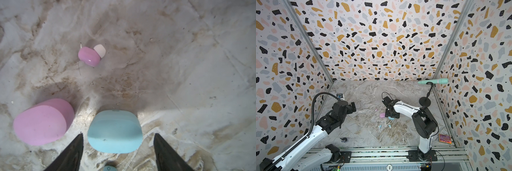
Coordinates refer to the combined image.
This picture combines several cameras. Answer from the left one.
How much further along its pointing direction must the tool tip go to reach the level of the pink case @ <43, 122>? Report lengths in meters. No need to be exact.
0.01 m
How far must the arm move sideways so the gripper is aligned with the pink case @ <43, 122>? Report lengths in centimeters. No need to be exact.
Left 8 cm
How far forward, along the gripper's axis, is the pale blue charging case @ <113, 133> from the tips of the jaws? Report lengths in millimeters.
6 mm
